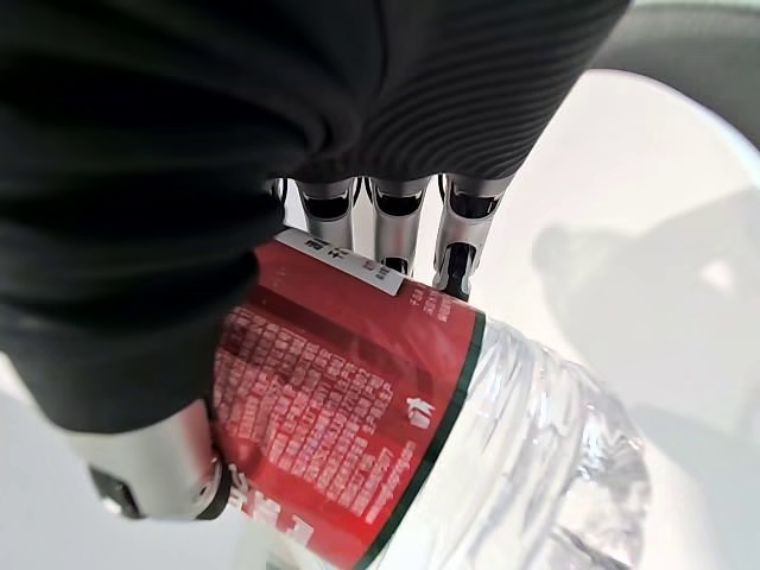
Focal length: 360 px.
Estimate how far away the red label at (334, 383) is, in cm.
8.8
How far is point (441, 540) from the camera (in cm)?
8.4
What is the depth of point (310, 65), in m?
0.047
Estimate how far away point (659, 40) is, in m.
0.245
